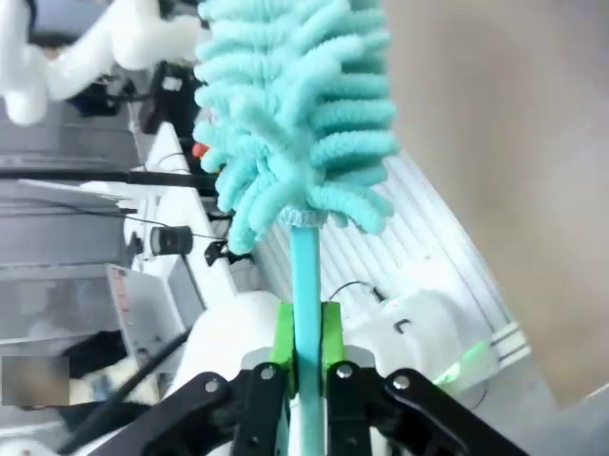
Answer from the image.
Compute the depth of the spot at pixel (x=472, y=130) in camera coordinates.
Approximately 36.1 cm.
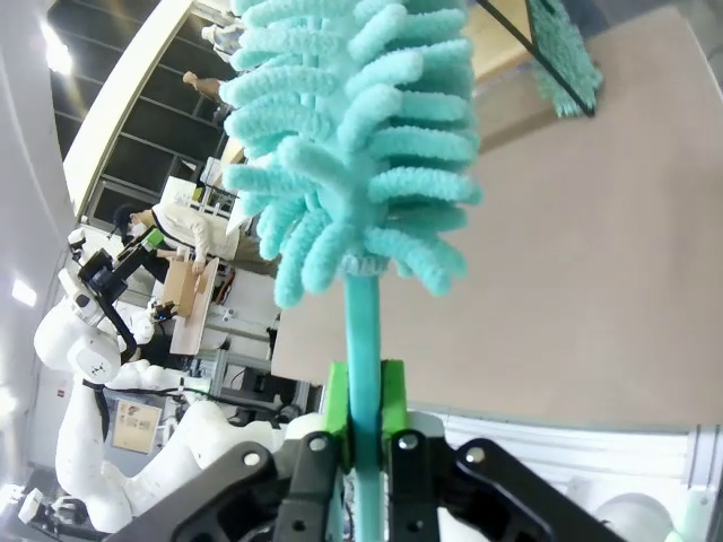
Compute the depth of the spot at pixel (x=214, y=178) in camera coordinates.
Approximately 500.5 cm.
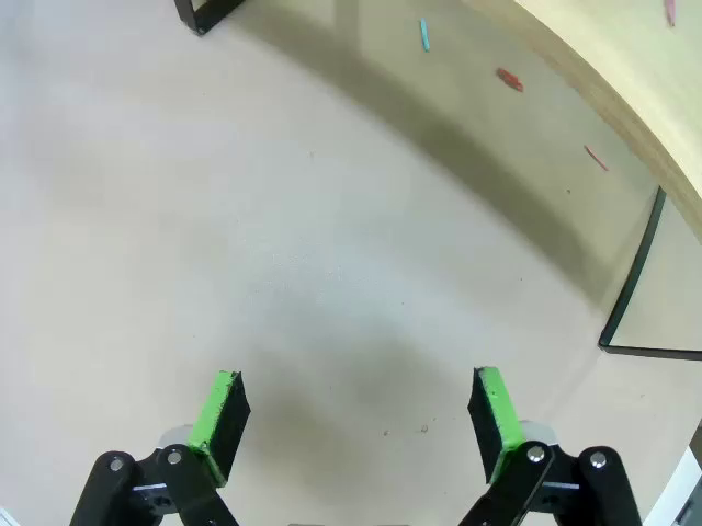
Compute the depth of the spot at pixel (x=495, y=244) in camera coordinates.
Approximately 25.7 cm.
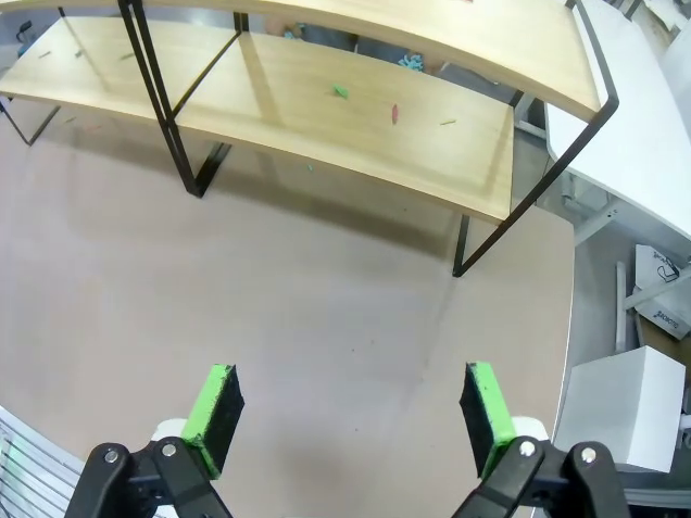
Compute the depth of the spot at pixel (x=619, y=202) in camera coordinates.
Approximately 77.8 cm.
